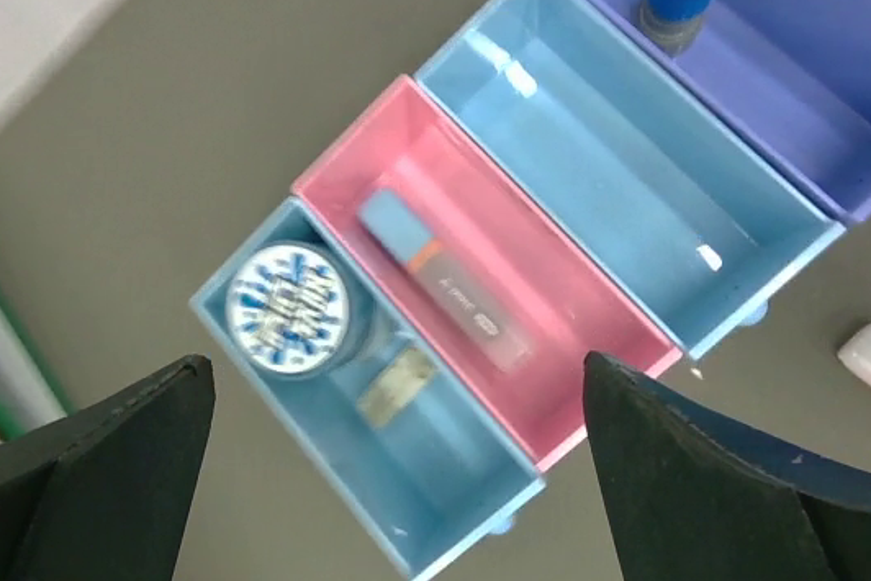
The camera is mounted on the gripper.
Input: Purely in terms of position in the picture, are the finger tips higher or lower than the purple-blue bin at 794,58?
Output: lower
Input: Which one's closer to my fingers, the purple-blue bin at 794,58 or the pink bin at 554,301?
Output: the pink bin
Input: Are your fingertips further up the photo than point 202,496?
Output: yes
